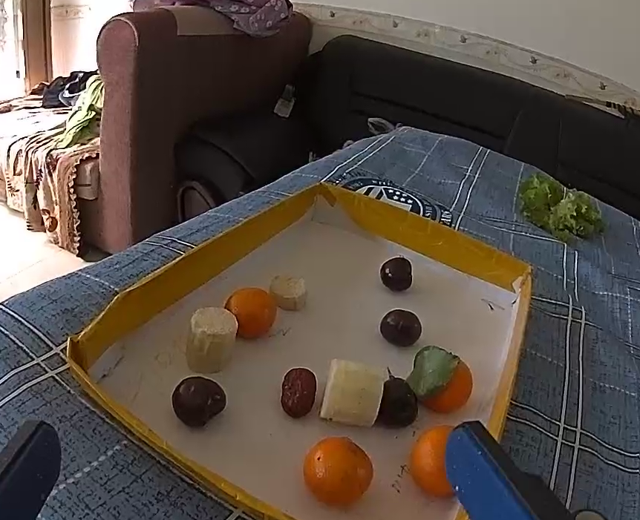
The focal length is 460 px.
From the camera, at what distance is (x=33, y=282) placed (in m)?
1.408

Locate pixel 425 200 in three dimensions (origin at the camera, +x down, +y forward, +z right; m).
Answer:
(-0.071, 0.534, 0.126)

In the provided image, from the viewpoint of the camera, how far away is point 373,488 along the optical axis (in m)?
0.217

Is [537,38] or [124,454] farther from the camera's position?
[537,38]

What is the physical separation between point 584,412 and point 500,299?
0.438 ft

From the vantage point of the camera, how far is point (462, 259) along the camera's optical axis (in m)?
0.412

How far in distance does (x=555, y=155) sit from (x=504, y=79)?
330mm

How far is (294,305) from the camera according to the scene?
0.330 metres

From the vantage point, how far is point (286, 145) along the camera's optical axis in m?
1.519

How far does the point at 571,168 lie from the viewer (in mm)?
1390

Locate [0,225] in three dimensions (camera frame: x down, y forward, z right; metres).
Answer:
(-0.182, 1.688, -1.424)

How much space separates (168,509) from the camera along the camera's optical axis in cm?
18.2

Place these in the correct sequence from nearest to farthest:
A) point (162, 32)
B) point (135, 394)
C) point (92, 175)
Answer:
point (135, 394)
point (162, 32)
point (92, 175)

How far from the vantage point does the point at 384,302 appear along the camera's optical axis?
1.195 ft

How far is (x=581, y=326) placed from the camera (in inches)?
14.82

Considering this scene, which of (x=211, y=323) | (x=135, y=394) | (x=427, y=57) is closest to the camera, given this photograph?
(x=135, y=394)

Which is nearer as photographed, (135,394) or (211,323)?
(135,394)

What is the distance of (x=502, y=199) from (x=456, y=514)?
0.504 meters

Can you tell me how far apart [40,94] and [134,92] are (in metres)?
1.526

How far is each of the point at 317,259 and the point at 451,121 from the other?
134.4cm

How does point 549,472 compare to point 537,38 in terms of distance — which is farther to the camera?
point 537,38

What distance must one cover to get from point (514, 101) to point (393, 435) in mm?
1518

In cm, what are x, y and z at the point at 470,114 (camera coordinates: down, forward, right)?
(-51.8, 151.7, 54.7)
